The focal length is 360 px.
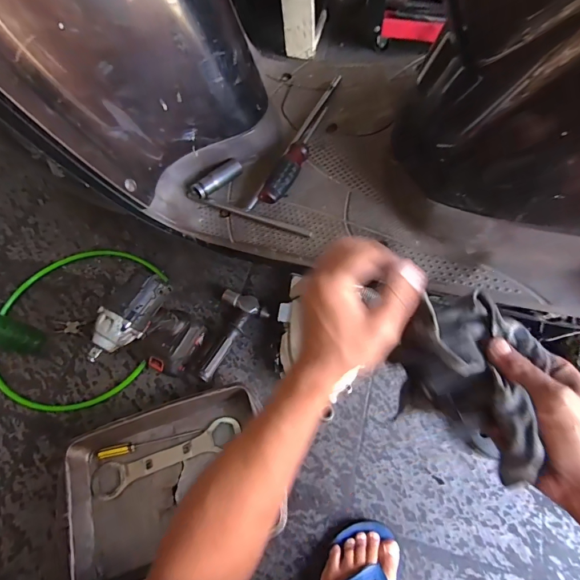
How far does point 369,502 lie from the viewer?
1.945 ft

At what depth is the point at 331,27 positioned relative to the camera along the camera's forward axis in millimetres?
1094

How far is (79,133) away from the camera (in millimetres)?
395

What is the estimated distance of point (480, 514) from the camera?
571 millimetres

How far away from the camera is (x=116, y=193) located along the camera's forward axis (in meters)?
0.446

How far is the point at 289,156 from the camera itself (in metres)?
0.501

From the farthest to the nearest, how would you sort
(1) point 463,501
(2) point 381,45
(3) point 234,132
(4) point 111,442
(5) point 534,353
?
(2) point 381,45 → (4) point 111,442 → (1) point 463,501 → (3) point 234,132 → (5) point 534,353

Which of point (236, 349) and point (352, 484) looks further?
point (236, 349)

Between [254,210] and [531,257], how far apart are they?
1.073ft

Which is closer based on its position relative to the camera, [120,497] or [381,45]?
[120,497]

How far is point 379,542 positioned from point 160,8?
2.443ft

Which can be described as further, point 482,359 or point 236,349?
point 236,349

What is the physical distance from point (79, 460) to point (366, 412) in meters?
0.506

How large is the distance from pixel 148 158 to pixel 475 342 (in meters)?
0.435

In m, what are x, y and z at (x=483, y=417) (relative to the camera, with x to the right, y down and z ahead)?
(0.158, 0.104, 0.294)

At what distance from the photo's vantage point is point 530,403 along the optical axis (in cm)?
26.8

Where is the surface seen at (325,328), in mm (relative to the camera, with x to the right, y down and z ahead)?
(29, 31, 294)

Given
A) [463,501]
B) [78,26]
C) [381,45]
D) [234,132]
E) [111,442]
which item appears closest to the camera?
[78,26]

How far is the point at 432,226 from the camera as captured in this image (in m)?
0.402

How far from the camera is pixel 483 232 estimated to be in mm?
359

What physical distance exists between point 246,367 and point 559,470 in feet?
1.698

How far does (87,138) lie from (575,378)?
522 millimetres

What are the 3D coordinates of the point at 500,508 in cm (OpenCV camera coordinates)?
(33.6, 34.9, 57.3)
